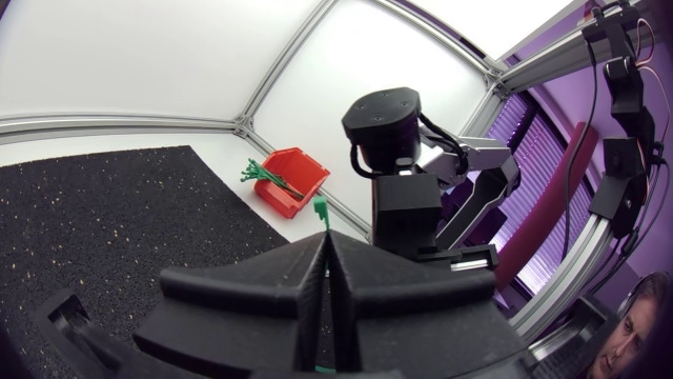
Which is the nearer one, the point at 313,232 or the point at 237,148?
the point at 313,232

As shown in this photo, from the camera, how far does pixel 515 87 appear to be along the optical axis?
1.883 ft

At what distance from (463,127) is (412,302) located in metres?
0.856

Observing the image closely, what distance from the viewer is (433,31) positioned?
2.273 feet

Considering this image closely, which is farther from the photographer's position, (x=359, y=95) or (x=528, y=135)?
(x=528, y=135)

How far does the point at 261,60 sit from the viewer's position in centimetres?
78.2

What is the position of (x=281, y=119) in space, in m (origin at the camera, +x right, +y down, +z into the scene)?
(-0.177, -0.204, 0.906)

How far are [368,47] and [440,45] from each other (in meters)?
0.272

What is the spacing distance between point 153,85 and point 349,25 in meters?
0.710

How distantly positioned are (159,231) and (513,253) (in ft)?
7.759

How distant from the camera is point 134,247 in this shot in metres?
0.239

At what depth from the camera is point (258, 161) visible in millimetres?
815

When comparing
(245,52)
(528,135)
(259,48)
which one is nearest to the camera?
(245,52)

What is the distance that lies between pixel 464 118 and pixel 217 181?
81.1 cm

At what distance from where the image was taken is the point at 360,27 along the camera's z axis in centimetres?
78.2

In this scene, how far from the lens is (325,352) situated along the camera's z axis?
0.300 metres

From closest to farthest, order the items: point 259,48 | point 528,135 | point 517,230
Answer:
point 259,48, point 517,230, point 528,135

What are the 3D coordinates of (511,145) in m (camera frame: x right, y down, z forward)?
(2.051, -0.287, 2.055)

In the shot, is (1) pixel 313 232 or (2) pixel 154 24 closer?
(2) pixel 154 24

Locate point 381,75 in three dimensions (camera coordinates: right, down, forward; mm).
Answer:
(196, -345, 792)

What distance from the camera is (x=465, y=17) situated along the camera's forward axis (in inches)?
20.89

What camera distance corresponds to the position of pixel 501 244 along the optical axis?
7.256ft

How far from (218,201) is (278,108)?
1.756 feet
